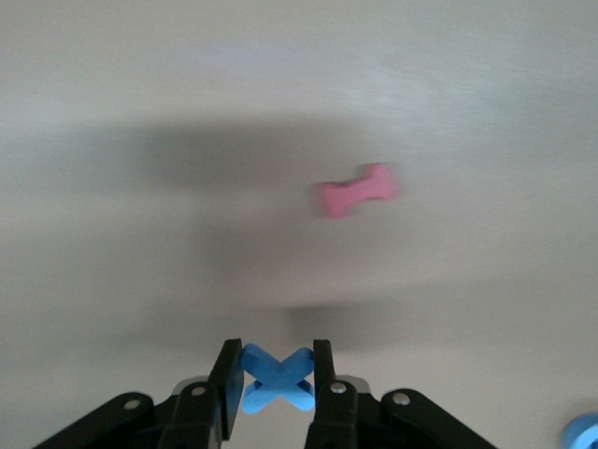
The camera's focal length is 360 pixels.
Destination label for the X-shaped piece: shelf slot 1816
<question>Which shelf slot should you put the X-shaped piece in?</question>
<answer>Shelf slot 1816</answer>
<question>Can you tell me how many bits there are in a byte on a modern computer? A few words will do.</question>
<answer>Eight bits</answer>
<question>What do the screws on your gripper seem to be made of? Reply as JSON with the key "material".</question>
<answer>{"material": "metal"}</answer>
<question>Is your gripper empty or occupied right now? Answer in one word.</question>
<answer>Occupied</answer>
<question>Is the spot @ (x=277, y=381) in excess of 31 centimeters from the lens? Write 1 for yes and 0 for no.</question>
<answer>0</answer>
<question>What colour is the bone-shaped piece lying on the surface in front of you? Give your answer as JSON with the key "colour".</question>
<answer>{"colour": "pink"}</answer>
